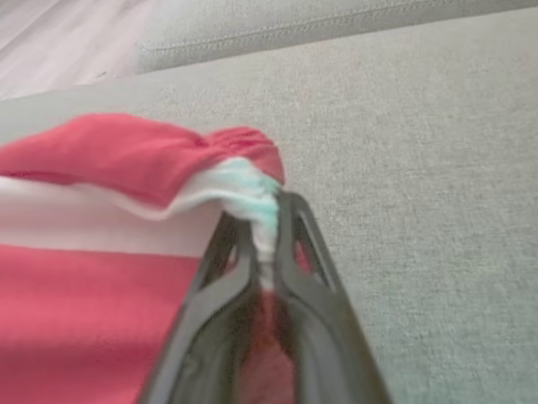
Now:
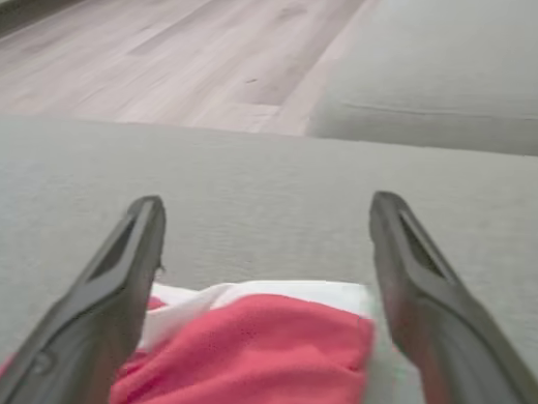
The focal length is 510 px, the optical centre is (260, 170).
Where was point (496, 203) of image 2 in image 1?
[256, 77]
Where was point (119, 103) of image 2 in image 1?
out of view
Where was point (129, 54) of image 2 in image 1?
out of view
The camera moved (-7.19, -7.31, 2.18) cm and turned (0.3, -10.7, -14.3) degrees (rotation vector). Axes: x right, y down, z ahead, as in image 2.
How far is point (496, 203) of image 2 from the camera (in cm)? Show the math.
In image 1: (256, 77)
Lens distortion: small
Corrected for the turn = (256, 77) rotated by (-0.3, 10.7, 14.3) degrees = (375, 92)
Disparity in x = 375 − 496 = -121 px
Pixels from centre = 375 − 260 = 115 px
Depth = (focal length × move right − pixels from centre × move ahead) / disparity = (510 × (-7.19) − 115 × 2.18) / (-121) = (-3666.9 − 250.7) / (-121) = -3917.6 / (-121) = 32.4 cm
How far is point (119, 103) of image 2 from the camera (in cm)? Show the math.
In image 1: out of view, so can't triangulate
Depth by eye ≈ 146.4 cm
